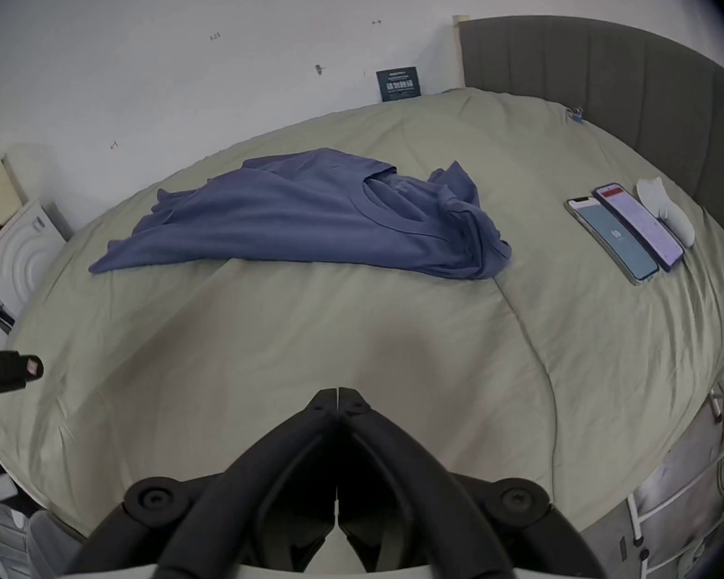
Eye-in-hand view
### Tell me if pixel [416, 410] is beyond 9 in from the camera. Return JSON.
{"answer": false}

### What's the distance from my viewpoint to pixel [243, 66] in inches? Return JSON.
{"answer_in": 27.2}

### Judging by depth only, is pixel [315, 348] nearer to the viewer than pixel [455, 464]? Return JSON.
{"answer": false}

